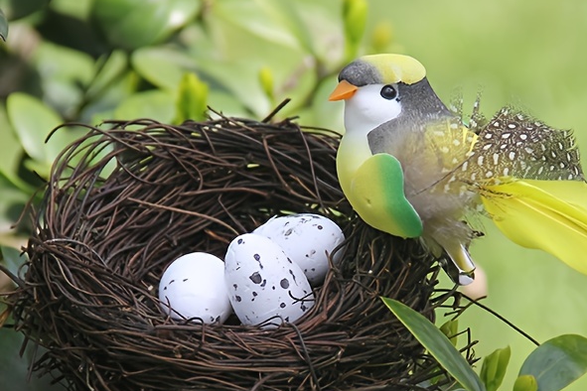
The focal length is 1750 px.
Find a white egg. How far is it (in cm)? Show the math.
Position in the image: (265, 282)
Opposite edges: (231, 241), (294, 322)
Size in pixels = sqrt((294 - 231)^2 + (322 - 241)^2) = 103 px
True size: about 3.1 cm
Distance = focal length * true size / size in pixels = 1750 * 3.1 / 103 = 52.7 cm
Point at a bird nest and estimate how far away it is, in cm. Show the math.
Position in the image: (199, 361)
Opposite edges: (35, 227), (431, 367)
Size in pixels = sqrt((431 - 35)^2 + (367 - 227)^2) = 420 px
True size: about 12.0 cm
Distance = focal length * true size / size in pixels = 1750 * 12.0 / 420 = 50.0 cm
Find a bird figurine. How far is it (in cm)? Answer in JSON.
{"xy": [515, 190], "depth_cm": 47.2}
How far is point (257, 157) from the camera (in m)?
0.56
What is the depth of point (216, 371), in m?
0.48
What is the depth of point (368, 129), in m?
0.51
